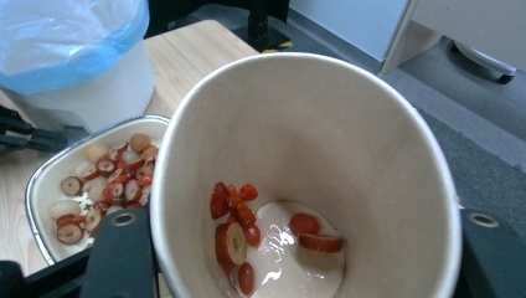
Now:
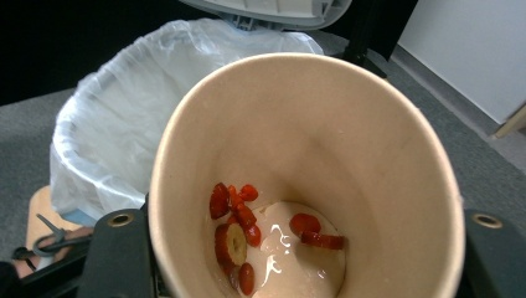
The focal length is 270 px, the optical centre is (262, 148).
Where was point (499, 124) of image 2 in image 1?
[381, 62]
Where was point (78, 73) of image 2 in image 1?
out of view
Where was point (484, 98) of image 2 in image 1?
[366, 43]
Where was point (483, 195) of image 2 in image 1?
hidden
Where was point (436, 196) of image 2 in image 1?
on the gripper
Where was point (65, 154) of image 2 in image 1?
out of view
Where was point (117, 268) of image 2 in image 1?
on the gripper
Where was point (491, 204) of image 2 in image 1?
hidden
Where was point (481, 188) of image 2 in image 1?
hidden
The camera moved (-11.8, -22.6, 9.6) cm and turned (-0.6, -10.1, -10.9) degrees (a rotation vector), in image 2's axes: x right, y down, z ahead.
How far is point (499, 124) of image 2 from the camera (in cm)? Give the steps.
In image 1: (381, 62)
Lens distortion: small
Corrected for the turn = (381, 62) rotated by (0.6, 10.1, 10.9) degrees = (460, 81)
Disparity in y = 81 - 124 = -43 px
Pixels from centre = 81 - 148 = -67 px
Depth = (focal length * move down - pixels from centre * move ahead) / disparity = (270 * (-22.6) - (-67) * 9.6) / (-43) = (-6102 - (-643.2)) / (-43) = -5458.8 / (-43) = 126.9 cm
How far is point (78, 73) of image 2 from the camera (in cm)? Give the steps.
In image 1: out of view, so can't triangulate
Depth by eye ≈ 122.0 cm
